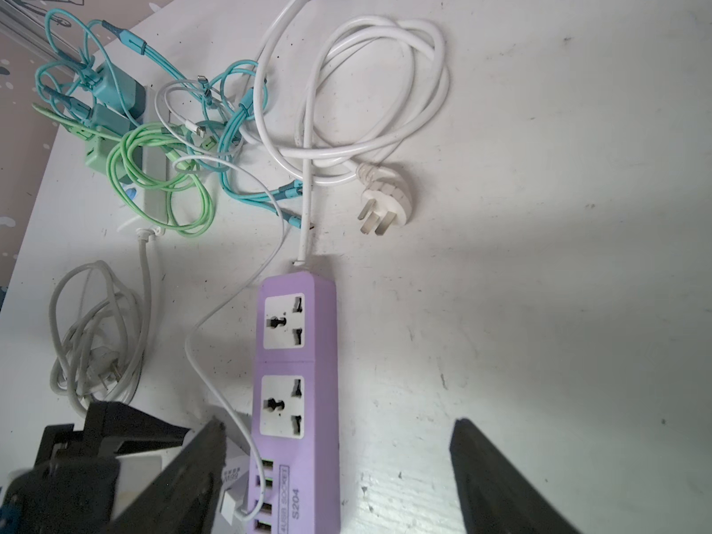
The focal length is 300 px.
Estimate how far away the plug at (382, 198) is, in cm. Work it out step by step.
True size ≈ 3.2 cm
Endpoints: (362, 199), (410, 198)
Size in the image = √((410 − 362)² + (199 − 198)²) = 48 px
Distance = focal length × true size / size in the image = 300 × 3.2 / 48 = 20.0 cm
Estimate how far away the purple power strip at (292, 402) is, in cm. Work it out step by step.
True size ≈ 5.6 cm
Endpoints: (253, 402), (338, 402)
Size in the image = 338 − 253 = 85 px
Distance = focal length × true size / size in the image = 300 × 5.6 / 85 = 19.8 cm
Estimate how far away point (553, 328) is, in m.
0.161
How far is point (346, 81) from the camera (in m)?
0.270
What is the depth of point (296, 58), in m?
0.308
